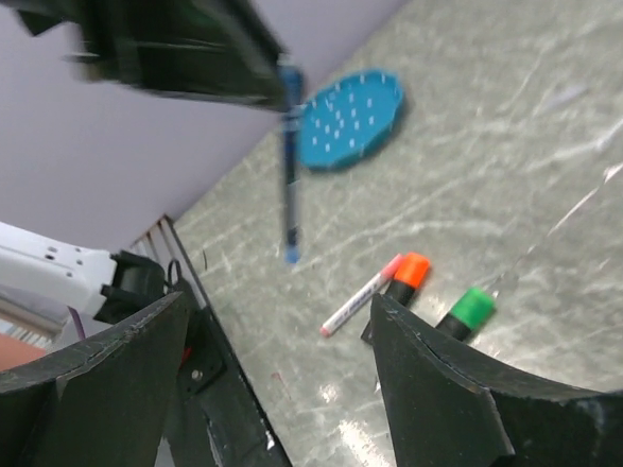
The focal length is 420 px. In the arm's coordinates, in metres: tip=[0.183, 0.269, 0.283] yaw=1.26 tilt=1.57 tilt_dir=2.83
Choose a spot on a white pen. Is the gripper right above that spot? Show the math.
White pen: pixel (385, 275)
Going straight down, the gripper lands at: (471, 463)
Error right in the image ≈ -0.039 m
Error up in the image ≈ 0.191 m
Image right, in the arm's axes = (cos(yaw), sin(yaw)) = (cos(1.26), sin(1.26)) = (0.306, 0.952)
Image up, in the arm's axes = (-sin(yaw), cos(yaw)) = (-0.952, 0.306)
Move = error right × image right + error up × image up = -0.039 × (0.306, 0.952) + 0.191 × (-0.952, 0.306) = (-0.194, 0.021) m
Goal = tip + move = (0.183, 0.269) + (-0.194, 0.021) = (-0.011, 0.290) m
Length of the move = √((-0.194)² + 0.021²) = 0.195 m
Lined up (within 0.02 m)? 0.195 ≥ 0.02, so no
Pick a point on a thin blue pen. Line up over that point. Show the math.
Thin blue pen: pixel (291, 74)
Going straight down, the gripper lands at: (471, 463)
Error right in the image ≈ 0.022 m, ignoring height (the point only appears left of the landing spot because of the viewpoint)
Error up in the image ≈ 0.103 m
Image right, in the arm's axes = (cos(yaw), sin(yaw)) = (cos(1.26), sin(1.26)) = (0.306, 0.952)
Image up, in the arm's axes = (-sin(yaw), cos(yaw)) = (-0.952, 0.306)
Move = error right × image right + error up × image up = 0.022 × (0.306, 0.952) + 0.103 × (-0.952, 0.306) = (-0.091, 0.052) m
Goal = tip + move = (0.183, 0.269) + (-0.091, 0.052) = (0.092, 0.321) m
Length of the move = √((-0.091)² + 0.052²) = 0.105 m
Lined up to begin with (within 0.02 m)? 0.105 ≥ 0.02, so no
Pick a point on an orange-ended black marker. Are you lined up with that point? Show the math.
Orange-ended black marker: pixel (407, 280)
Going straight down, the gripper lands at: (471, 463)
Error right in the image ≈ -0.016 m
Error up in the image ≈ 0.169 m
Image right, in the arm's axes = (cos(yaw), sin(yaw)) = (cos(1.26), sin(1.26)) = (0.306, 0.952)
Image up, in the arm's axes = (-sin(yaw), cos(yaw)) = (-0.952, 0.306)
Move = error right × image right + error up × image up = -0.016 × (0.306, 0.952) + 0.169 × (-0.952, 0.306) = (-0.166, 0.036) m
Goal = tip + move = (0.183, 0.269) + (-0.166, 0.036) = (0.017, 0.305) m
Length of the move = √((-0.166)² + 0.036²) = 0.170 m
Lined up (within 0.02 m)? 0.170 ≥ 0.02, so no
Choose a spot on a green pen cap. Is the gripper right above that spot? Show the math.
Green pen cap: pixel (476, 307)
Going straight down, the gripper lands at: (471, 463)
Error right in the image ≈ 0.040 m
Error up in the image ≈ 0.121 m
Image right, in the arm's axes = (cos(yaw), sin(yaw)) = (cos(1.26), sin(1.26)) = (0.306, 0.952)
Image up, in the arm's axes = (-sin(yaw), cos(yaw)) = (-0.952, 0.306)
Move = error right × image right + error up × image up = 0.040 × (0.306, 0.952) + 0.121 × (-0.952, 0.306) = (-0.103, 0.075) m
Goal = tip + move = (0.183, 0.269) + (-0.103, 0.075) = (0.080, 0.344) m
Length of the move = √((-0.103)² + 0.075²) = 0.127 m
Lined up (within 0.02 m)? 0.127 ≥ 0.02, so no
